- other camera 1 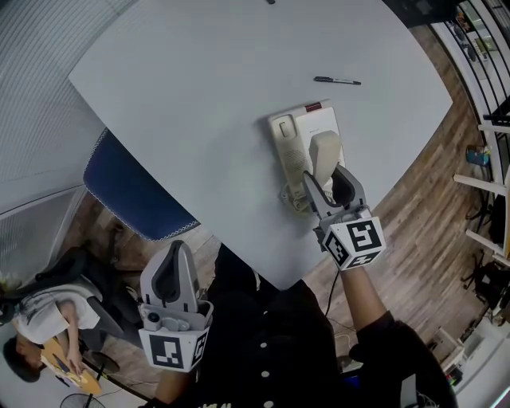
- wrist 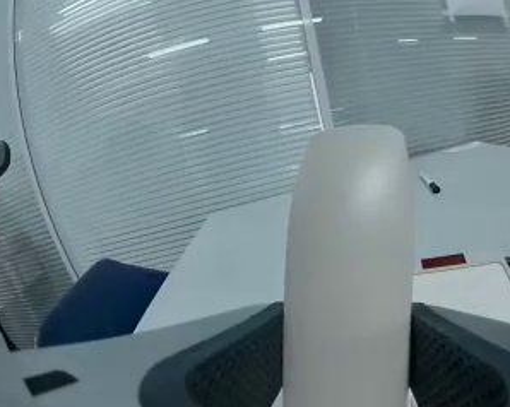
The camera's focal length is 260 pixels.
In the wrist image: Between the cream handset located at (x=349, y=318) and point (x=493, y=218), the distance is 38.9 cm.
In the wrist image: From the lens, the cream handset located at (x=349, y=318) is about 7.6 cm away.
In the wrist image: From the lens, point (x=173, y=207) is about 88.4 cm away.
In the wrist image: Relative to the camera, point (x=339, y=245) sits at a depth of 8.2 cm.
